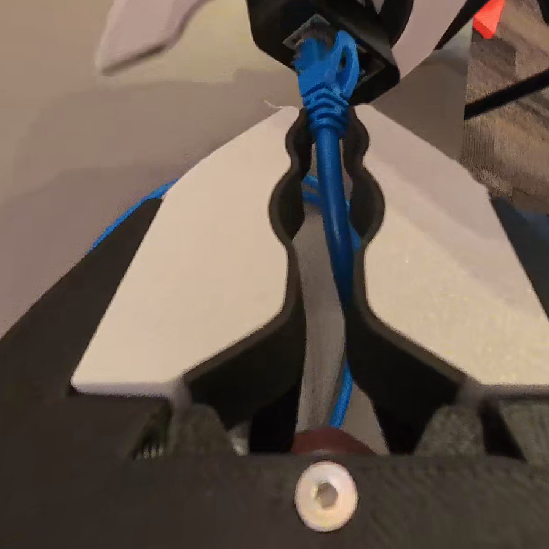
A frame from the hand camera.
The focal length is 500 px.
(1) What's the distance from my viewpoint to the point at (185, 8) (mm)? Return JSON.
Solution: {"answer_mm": 120}
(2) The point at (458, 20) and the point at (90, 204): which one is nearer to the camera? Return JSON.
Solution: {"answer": "point at (458, 20)"}
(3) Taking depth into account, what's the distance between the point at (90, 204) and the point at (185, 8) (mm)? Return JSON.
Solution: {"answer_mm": 152}
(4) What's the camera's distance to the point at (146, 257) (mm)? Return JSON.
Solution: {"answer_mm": 86}
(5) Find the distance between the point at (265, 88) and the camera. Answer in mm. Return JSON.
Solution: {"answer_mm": 295}
